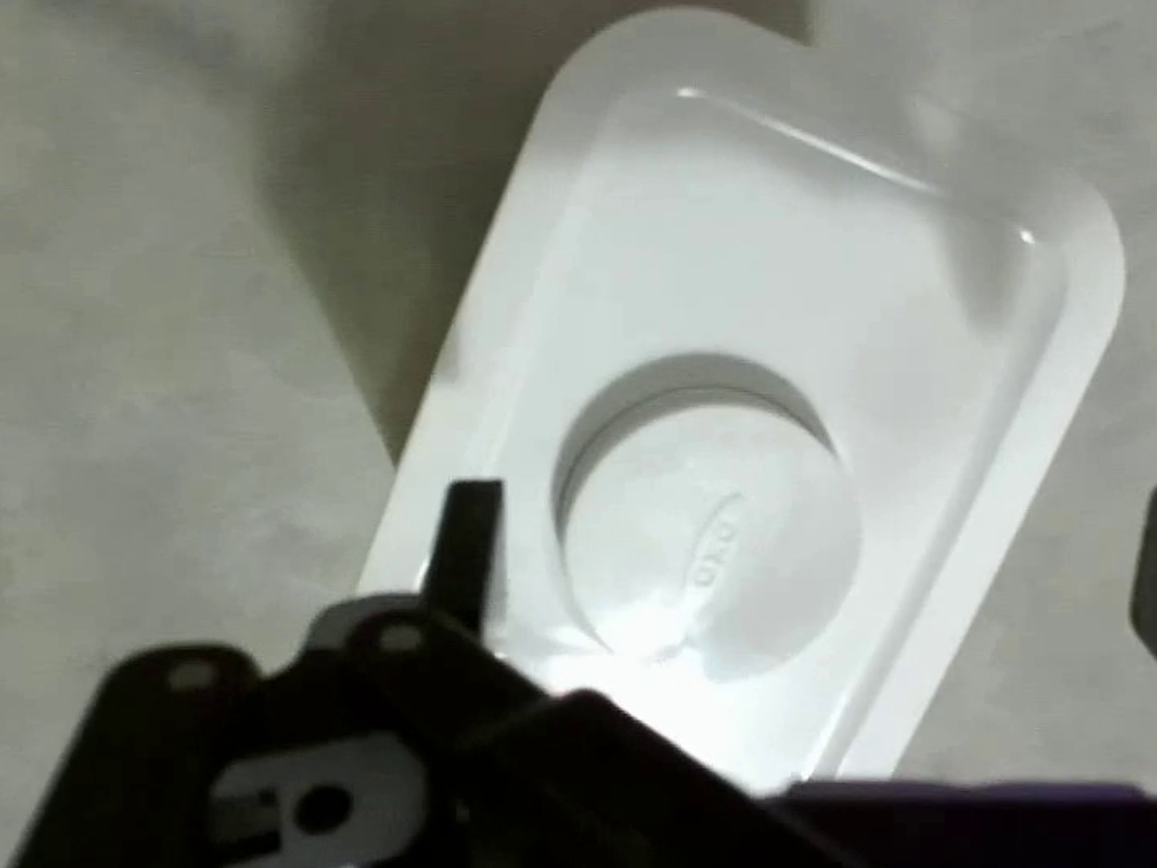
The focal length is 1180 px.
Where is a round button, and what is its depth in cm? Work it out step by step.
Pixel: (707, 511)
Edges: (565, 497), (857, 563)
Span in the image = √((857 - 565)² + (563 - 497)²) = 299 px
Physical span ≈ 5.3 cm
Depth = focal length · physical span / span in the image = 1180 · 5.3 / 299 = 20.9 cm
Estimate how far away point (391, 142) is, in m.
0.345
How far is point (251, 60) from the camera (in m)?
0.336
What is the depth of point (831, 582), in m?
0.206
